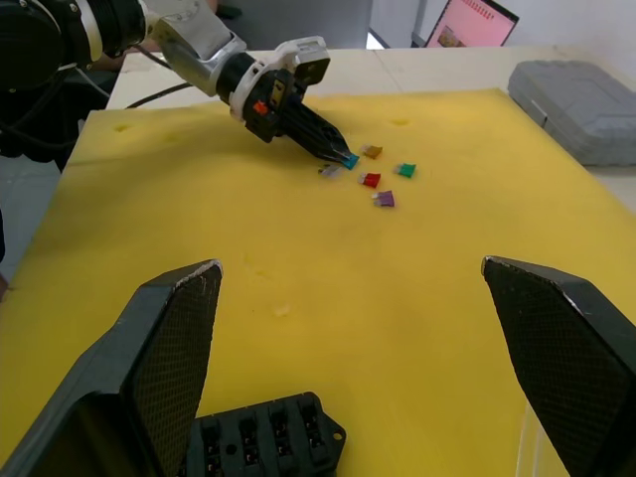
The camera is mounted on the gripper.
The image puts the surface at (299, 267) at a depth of 298 mm.
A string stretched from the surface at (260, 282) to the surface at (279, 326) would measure 40 mm.
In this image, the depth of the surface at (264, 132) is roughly 386 mm.
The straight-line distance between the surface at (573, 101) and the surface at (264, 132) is 406 mm.
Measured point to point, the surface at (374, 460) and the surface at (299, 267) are 138 mm apart.
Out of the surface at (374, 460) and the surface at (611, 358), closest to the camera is the surface at (611, 358).
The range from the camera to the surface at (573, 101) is 505 mm.
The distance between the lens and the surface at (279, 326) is 261 mm.
